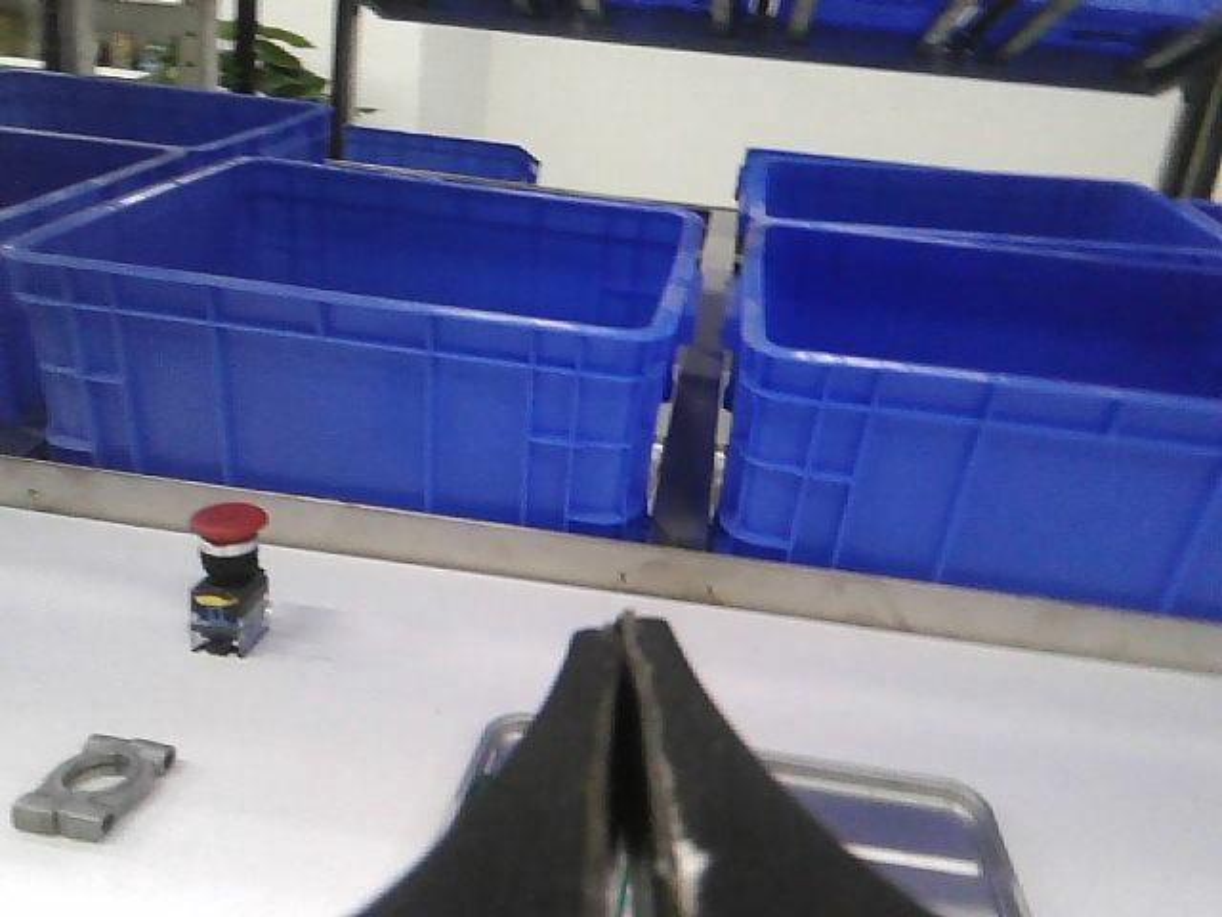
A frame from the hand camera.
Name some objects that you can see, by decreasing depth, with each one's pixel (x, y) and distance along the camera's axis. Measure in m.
1. blue plastic bin: [210, 127], 1.153 m
2. blue plastic bin: [1127, 220], 1.035 m
3. blue plastic bin: [44, 178], 0.880 m
4. blue plastic bin: [384, 339], 0.569 m
5. blue plastic bin: [1020, 421], 0.530 m
6. black bottle with red cap: [230, 604], 0.493 m
7. gray metal tray: [936, 839], 0.423 m
8. gray metal wrench part: [54, 809], 0.376 m

